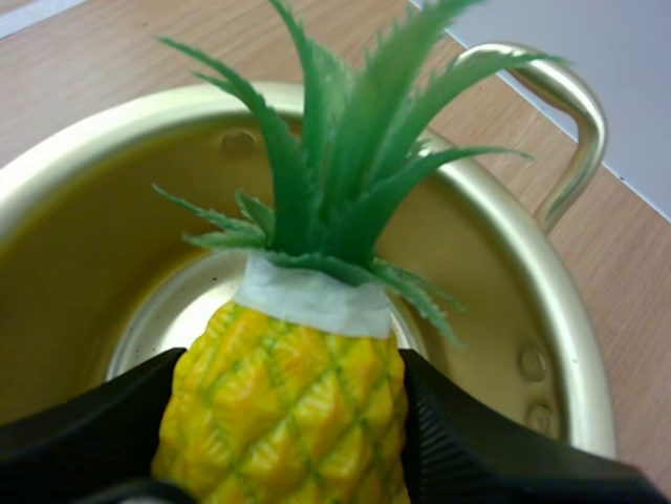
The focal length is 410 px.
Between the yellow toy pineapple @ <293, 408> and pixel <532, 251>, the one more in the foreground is the yellow toy pineapple @ <293, 408>.
